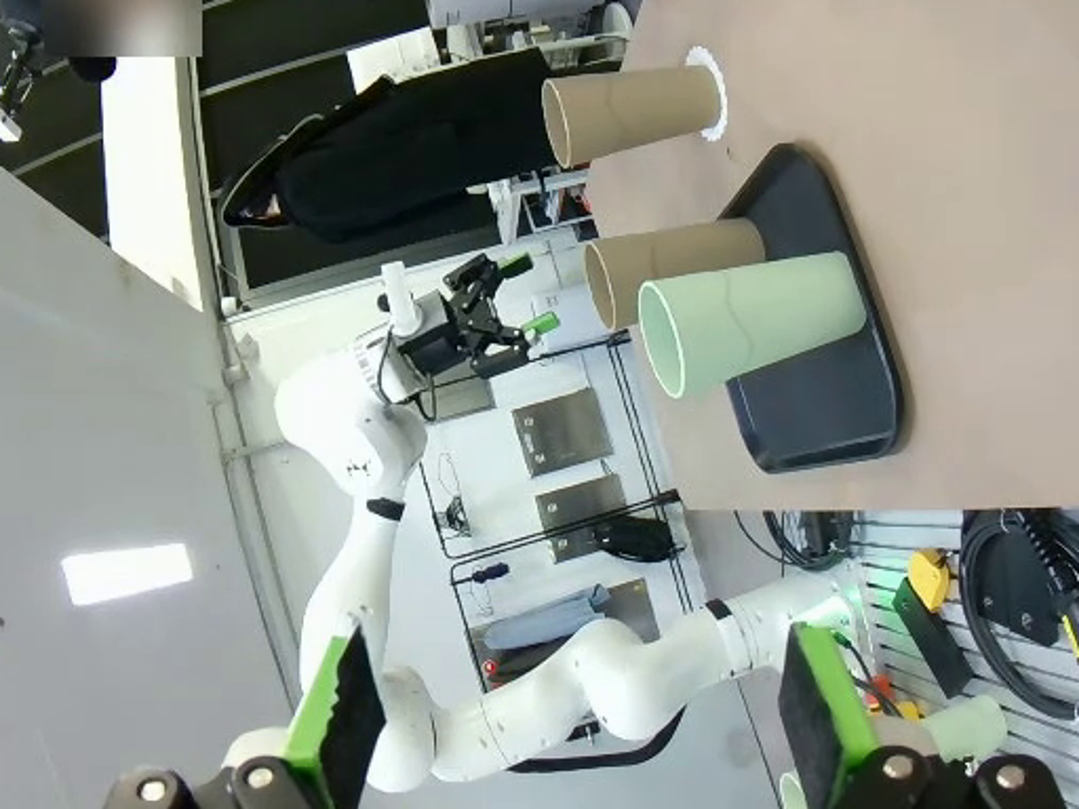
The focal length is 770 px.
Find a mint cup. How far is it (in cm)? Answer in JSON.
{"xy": [715, 327], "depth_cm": 51.1}
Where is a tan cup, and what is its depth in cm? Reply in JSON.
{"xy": [622, 264], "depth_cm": 65.4}
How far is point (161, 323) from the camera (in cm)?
330.7
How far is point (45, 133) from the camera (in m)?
3.69
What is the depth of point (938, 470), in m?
0.51
